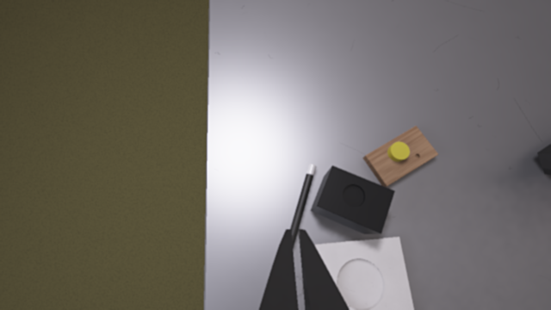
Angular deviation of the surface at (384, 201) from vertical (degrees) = 90
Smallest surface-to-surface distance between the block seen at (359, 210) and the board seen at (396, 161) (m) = 0.015
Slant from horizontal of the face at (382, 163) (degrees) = 0
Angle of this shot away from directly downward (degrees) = 16
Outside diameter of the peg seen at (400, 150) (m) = 0.020
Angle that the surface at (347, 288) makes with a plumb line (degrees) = 90
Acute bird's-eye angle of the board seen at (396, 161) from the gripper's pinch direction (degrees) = 31
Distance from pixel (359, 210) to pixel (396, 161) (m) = 0.090
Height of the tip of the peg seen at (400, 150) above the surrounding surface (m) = 0.010
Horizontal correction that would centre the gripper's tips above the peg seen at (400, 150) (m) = 0.152
